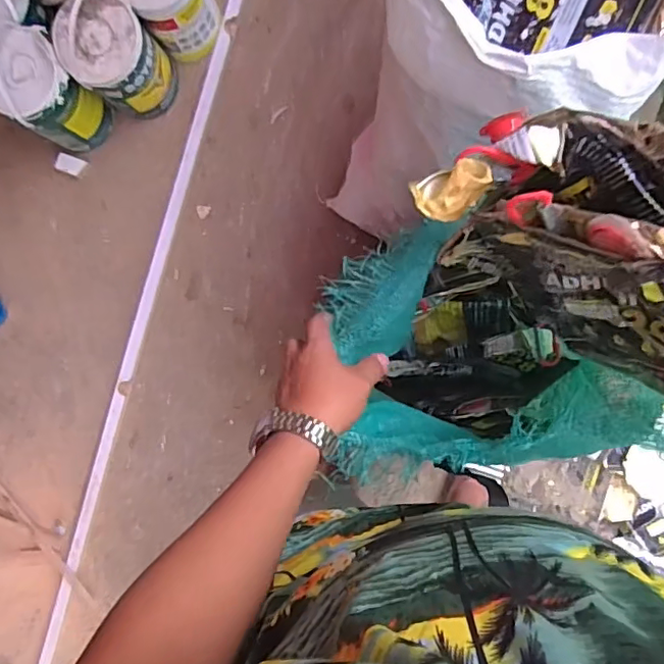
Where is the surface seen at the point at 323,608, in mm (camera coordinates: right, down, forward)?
(-4, 150, 298)

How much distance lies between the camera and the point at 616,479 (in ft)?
4.28

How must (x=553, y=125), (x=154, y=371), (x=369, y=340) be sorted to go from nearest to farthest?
(x=553, y=125), (x=369, y=340), (x=154, y=371)

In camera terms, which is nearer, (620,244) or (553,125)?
(620,244)

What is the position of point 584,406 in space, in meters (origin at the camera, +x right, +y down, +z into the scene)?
(0.256, 0.077, 0.560)

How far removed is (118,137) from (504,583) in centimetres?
144.6

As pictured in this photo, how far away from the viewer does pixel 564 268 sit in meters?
0.50

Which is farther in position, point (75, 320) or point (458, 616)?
point (75, 320)

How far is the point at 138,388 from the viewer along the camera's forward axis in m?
1.40

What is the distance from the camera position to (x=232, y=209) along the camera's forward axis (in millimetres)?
1391

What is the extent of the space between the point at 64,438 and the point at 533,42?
1319 millimetres

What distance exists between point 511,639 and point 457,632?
0.02m

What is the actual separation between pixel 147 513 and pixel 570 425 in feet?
3.65

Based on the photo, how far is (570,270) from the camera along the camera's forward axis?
492mm

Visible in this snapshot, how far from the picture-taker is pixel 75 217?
1.43m

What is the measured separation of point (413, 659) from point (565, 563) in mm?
100

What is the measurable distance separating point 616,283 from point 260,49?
1.19 m

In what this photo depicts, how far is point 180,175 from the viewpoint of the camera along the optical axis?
1.40 meters

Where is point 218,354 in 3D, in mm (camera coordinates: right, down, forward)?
(-268, 62, 1389)

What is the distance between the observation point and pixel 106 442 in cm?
139.5

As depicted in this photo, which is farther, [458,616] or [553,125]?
[553,125]

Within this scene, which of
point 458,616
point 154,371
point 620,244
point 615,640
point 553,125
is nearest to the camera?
point 615,640

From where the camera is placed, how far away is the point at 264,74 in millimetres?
1397
